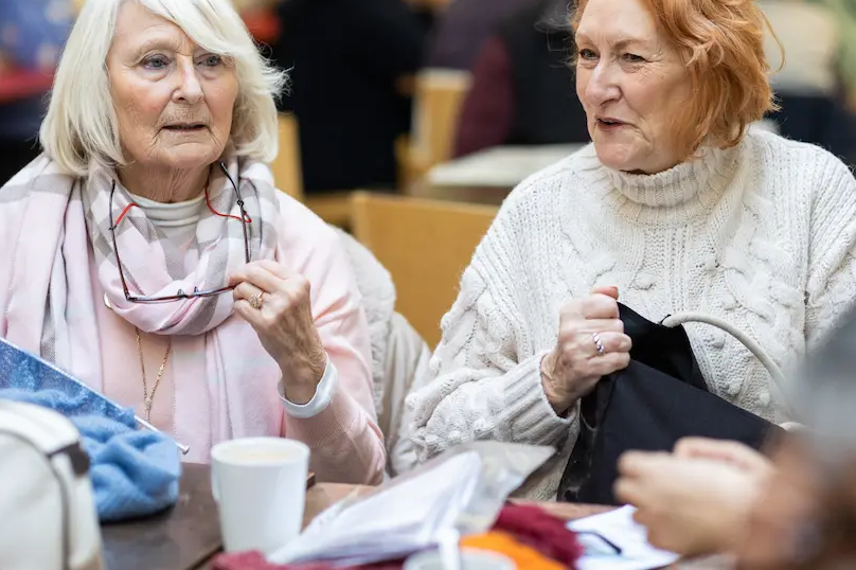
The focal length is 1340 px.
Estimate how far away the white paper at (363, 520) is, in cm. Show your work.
Opposite edges: (268, 557), (481, 471)
True span ≈ 25.2 cm
Span in pixels = √((481 − 268)² + (557 − 471)²) = 230 px
Distance from the camera = focal length × true span / span in pixels = 1340 × 25.2 / 230 = 146.8 cm
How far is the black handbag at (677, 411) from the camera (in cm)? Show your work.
Opposite edges: (579, 427), (776, 427)
True span ≈ 27.2 cm
Span in pixels = 776 − 579 = 197 px
Distance from the camera = focal length × true span / span in pixels = 1340 × 27.2 / 197 = 185.0 cm
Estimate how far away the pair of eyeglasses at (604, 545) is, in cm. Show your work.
Opposite edges: (575, 533), (621, 554)
True span ≈ 5.8 cm
Span in pixels = √((621 − 575)² + (554 − 533)²) = 51 px
Distance from the camera = focal length × true span / span in pixels = 1340 × 5.8 / 51 = 152.4 cm
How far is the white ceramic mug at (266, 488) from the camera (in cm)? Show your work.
Opposite edges: (263, 437), (263, 554)
True span ≈ 13.1 cm
Span in pixels = 554 − 437 = 117 px
Distance from the camera = focal length × true span / span in pixels = 1340 × 13.1 / 117 = 150.0 cm
